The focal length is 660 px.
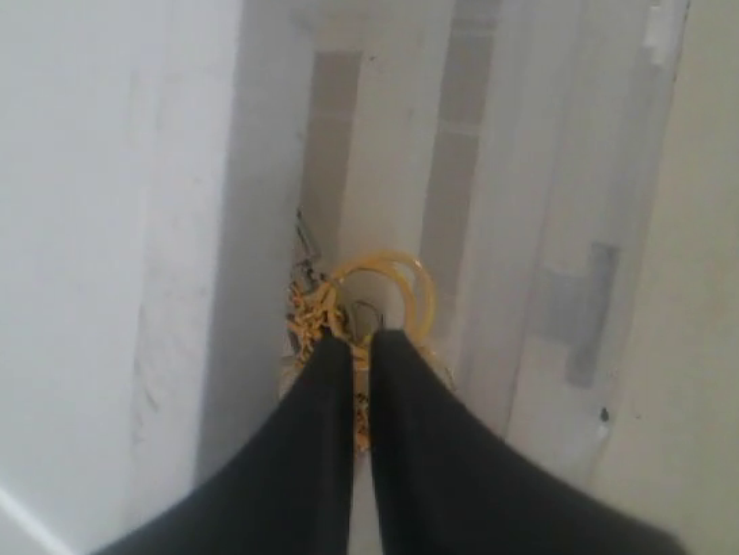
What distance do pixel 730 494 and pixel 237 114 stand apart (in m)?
0.271

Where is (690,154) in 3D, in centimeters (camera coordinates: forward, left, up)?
(29.2, -13.9, 5.3)

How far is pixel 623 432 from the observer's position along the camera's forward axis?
0.310 metres

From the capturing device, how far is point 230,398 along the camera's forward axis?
121 millimetres

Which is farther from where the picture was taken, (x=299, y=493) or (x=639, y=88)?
(x=639, y=88)

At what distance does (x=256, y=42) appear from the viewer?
111 mm

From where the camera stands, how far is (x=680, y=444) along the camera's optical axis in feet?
0.973

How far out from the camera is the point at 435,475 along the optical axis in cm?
7.6

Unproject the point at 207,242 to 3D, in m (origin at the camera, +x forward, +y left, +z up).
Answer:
(0.114, 0.028, 0.006)

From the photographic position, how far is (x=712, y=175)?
11.30 inches

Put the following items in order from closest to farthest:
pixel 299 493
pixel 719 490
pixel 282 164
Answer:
1. pixel 299 493
2. pixel 282 164
3. pixel 719 490

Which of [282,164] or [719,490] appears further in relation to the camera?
[719,490]

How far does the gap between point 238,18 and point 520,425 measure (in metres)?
0.261

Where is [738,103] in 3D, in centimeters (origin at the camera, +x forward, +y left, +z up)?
(28.1, -15.3, 7.2)

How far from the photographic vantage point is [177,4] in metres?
0.116

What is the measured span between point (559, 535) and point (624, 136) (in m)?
0.279

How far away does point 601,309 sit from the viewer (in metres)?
0.316

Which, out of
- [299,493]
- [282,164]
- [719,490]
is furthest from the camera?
[719,490]

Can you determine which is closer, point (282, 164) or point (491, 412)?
point (282, 164)

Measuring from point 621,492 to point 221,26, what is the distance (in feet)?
0.923

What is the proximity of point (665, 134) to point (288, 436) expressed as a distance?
0.881 feet

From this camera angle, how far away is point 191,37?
114 millimetres

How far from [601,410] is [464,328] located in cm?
7.2
